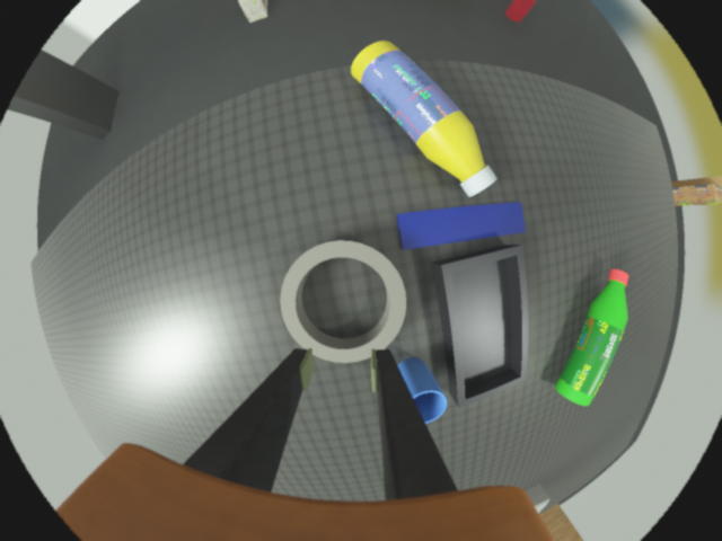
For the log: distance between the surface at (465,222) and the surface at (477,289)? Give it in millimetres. 62 mm
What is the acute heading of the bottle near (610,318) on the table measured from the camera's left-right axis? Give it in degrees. 71 degrees
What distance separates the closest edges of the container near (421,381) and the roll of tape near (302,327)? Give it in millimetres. 31 mm
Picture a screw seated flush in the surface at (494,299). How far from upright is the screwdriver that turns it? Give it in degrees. 0 degrees
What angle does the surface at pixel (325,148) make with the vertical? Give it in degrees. 90 degrees
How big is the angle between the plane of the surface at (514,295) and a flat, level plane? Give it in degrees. 88 degrees
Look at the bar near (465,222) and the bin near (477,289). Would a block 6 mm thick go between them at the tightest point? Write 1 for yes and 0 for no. 1
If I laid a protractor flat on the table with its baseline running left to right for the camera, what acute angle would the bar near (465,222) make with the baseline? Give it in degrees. 9 degrees
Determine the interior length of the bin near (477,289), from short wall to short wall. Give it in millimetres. 128 mm
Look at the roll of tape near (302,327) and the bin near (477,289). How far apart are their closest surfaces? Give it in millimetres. 32 mm
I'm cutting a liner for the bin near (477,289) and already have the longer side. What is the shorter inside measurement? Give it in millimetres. 66 mm
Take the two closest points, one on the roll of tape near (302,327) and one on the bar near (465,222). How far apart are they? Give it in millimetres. 16 mm
